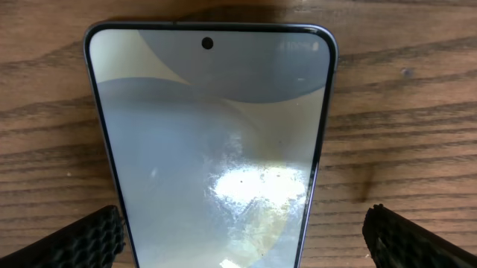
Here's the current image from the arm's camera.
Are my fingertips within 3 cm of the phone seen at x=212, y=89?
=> no
